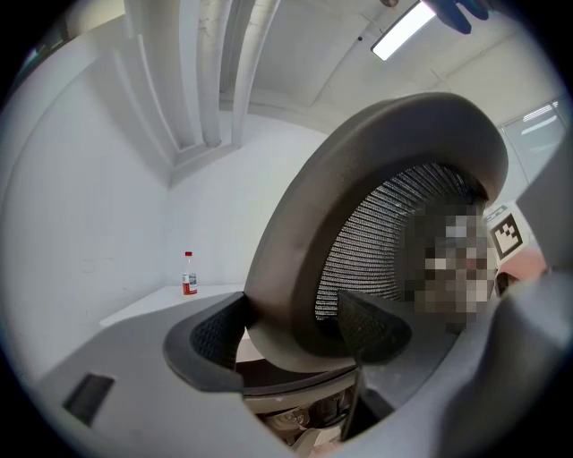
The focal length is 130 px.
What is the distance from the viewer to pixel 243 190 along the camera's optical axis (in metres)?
1.02

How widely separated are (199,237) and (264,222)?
19.42 inches

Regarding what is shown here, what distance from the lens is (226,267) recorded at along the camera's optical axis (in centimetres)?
87.9

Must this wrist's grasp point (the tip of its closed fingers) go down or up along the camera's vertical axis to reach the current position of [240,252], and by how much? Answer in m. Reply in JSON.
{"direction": "down", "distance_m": 0.128}

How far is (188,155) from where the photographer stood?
0.91 metres

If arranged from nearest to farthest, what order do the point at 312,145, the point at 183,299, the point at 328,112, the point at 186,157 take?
the point at 183,299 → the point at 186,157 → the point at 312,145 → the point at 328,112

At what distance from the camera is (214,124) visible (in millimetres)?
778

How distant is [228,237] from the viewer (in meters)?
0.92

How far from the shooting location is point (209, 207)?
907 millimetres

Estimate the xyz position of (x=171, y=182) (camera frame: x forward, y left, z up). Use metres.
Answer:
(0.827, 0.916, 0.349)

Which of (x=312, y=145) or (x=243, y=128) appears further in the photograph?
(x=312, y=145)

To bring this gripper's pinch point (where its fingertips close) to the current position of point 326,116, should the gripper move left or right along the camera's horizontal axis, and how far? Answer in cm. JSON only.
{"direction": "right", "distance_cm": 61.4}

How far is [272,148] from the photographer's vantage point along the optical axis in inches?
46.95

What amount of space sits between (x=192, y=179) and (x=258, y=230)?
0.67 meters

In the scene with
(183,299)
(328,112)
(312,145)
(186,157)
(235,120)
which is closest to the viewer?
(183,299)

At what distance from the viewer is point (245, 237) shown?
3.169 ft

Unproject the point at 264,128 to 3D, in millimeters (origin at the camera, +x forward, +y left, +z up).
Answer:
(1210, 257, 1038)

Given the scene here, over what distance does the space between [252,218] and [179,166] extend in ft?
2.51

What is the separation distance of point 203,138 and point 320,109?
1991 mm

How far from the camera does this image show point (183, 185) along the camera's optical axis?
2.819 feet

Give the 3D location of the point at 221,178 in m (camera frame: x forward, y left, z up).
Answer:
(0.978, 0.540, 0.394)

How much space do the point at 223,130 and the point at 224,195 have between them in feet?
2.30

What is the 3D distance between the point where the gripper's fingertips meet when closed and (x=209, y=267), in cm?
94.3

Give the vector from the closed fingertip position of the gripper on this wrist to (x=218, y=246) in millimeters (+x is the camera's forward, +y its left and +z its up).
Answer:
(777, 505, -80)

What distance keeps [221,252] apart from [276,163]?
2.944 feet

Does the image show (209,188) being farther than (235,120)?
Yes
